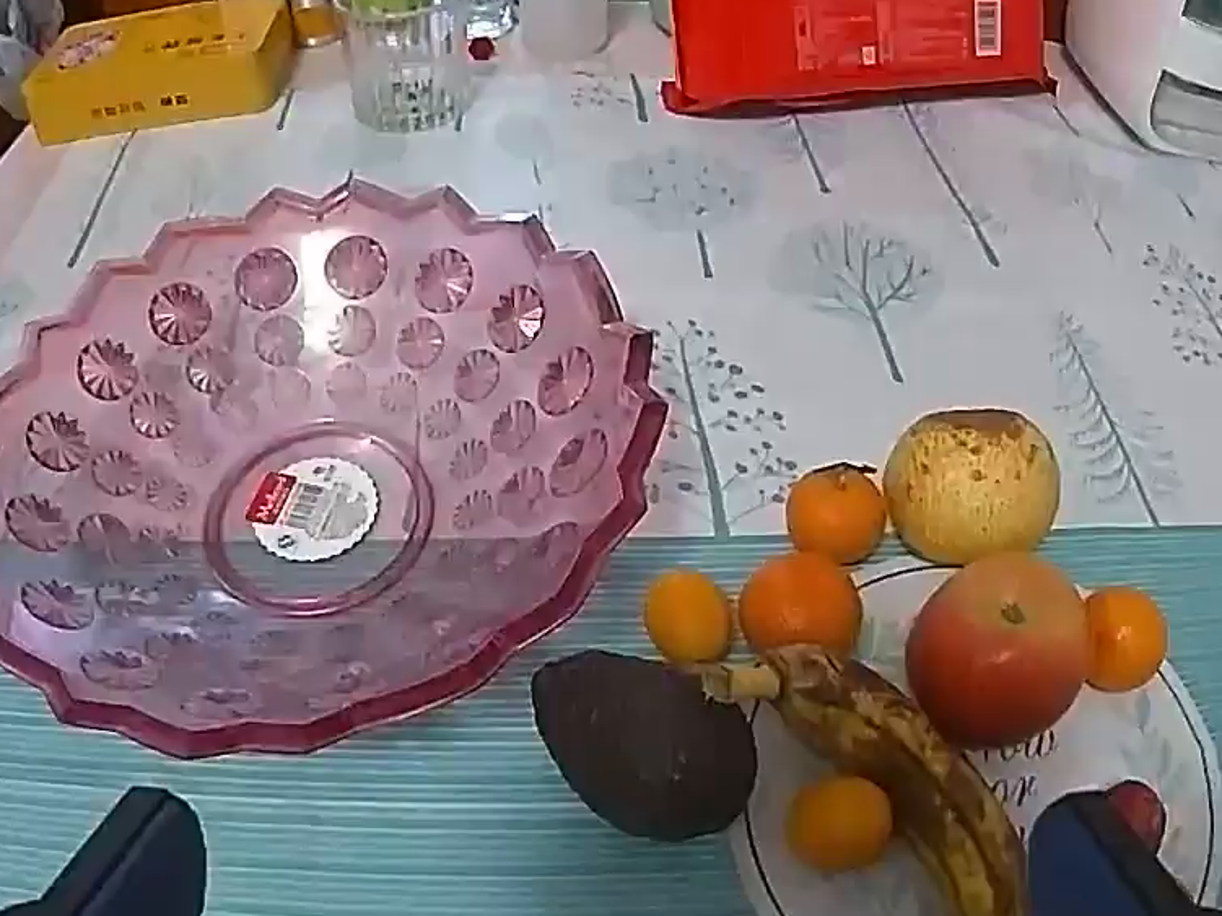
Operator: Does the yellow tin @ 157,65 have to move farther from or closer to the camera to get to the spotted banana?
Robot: Closer.
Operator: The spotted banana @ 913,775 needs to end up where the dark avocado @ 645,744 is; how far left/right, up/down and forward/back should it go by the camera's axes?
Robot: 0.091 metres left, 0.017 metres up, 0.019 metres back.
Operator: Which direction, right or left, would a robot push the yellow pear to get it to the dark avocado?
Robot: Left.
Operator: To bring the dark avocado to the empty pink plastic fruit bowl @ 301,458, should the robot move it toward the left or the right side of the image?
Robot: Left.
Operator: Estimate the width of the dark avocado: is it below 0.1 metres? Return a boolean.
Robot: True
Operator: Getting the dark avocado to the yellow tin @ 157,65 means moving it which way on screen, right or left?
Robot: Left.
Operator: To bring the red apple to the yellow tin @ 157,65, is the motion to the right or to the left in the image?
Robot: Left.
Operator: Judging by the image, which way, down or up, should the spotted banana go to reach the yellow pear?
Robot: Up.
